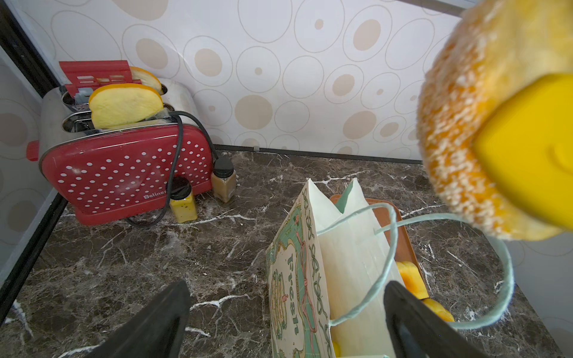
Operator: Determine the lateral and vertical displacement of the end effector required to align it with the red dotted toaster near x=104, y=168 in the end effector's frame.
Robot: left by 0.287 metres / down by 0.043 metres
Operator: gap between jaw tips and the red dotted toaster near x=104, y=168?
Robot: 0.371 metres
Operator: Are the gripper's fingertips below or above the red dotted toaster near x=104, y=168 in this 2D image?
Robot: below
